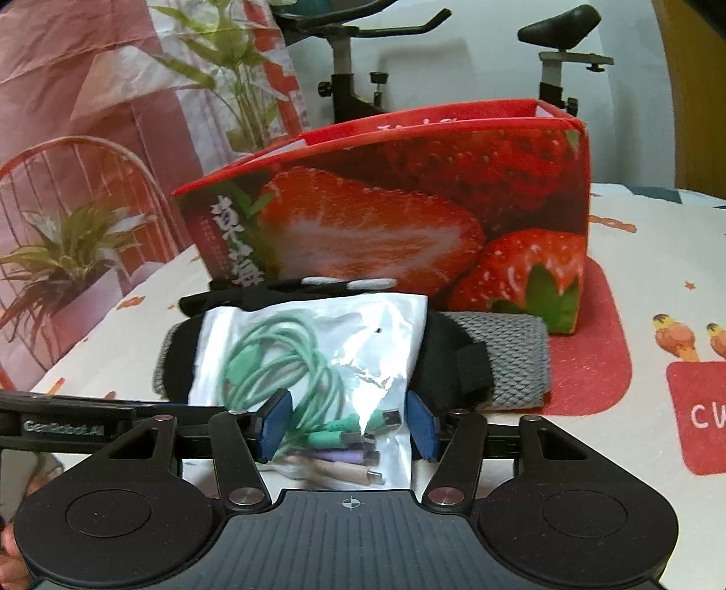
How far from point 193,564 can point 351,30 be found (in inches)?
41.01

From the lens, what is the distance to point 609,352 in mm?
155

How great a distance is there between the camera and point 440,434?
0.098 m

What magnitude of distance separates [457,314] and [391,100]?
1127 millimetres

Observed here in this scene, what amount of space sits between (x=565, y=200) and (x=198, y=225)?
0.860ft

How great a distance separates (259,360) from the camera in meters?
0.190

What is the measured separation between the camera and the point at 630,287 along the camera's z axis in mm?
187

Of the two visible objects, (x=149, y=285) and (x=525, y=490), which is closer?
(x=525, y=490)

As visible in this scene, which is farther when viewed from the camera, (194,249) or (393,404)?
(194,249)

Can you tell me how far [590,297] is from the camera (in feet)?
0.638

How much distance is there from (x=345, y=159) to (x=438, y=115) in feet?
0.720

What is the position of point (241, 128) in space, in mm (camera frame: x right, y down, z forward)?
(-234, -410, 634)

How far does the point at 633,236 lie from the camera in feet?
0.763

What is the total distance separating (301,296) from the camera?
21.0 centimetres

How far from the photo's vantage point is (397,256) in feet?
0.643

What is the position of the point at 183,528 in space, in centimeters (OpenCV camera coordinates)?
(-3.0, 3.9, 4.7)

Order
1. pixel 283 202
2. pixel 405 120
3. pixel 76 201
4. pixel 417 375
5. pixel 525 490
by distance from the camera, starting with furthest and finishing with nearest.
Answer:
pixel 76 201 > pixel 405 120 > pixel 283 202 > pixel 417 375 > pixel 525 490

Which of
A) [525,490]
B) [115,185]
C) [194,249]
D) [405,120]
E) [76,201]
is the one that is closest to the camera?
[525,490]

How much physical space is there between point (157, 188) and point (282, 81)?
17.83 inches

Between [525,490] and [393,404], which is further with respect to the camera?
[393,404]

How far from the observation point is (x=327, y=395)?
152mm

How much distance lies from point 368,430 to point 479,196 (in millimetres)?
122

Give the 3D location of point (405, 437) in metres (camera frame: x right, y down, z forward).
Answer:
(0.024, 0.051, 0.134)
